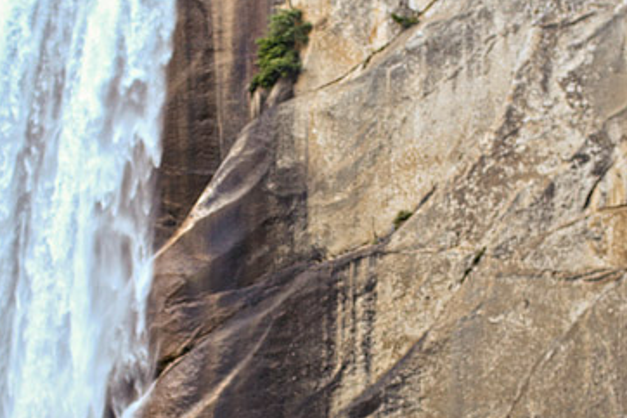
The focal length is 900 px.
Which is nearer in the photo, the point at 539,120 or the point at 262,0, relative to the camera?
the point at 539,120

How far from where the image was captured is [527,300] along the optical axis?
13152mm

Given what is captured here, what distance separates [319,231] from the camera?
48.3ft

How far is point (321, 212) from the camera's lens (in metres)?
14.8

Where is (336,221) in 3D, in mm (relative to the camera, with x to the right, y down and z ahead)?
(382, 203, 14674)

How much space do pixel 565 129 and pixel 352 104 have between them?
3.50 meters

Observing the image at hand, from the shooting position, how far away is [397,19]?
1534cm

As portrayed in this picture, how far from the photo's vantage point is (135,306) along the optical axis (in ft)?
49.4

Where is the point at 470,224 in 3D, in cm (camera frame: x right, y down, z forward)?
(239, 24, 1372)

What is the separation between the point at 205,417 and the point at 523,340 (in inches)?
196

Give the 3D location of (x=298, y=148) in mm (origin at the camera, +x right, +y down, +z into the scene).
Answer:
(-241, -1003, 15189)

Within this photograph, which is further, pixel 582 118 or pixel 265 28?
pixel 265 28

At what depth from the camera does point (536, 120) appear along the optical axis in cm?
1374

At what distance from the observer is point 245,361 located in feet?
46.0

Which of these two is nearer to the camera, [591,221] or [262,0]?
[591,221]

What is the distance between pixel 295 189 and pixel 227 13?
3813 millimetres

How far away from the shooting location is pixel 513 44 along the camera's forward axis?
1416cm

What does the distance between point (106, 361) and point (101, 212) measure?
2.65 meters

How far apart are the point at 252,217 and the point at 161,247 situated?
1783mm

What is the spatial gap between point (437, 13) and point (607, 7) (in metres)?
2.73

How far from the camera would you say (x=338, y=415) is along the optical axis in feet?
45.0
